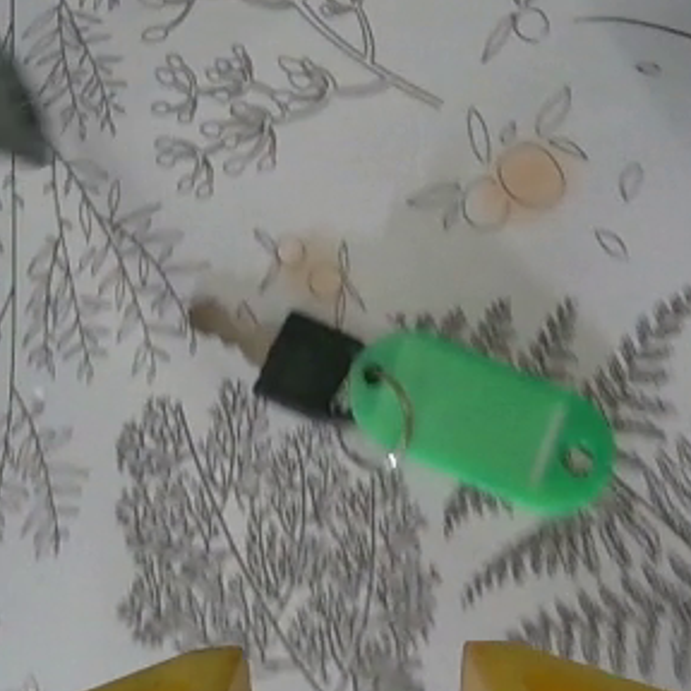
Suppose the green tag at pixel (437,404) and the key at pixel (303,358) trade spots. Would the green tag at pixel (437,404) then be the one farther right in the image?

no

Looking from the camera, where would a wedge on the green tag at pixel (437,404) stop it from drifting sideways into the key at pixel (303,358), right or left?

left

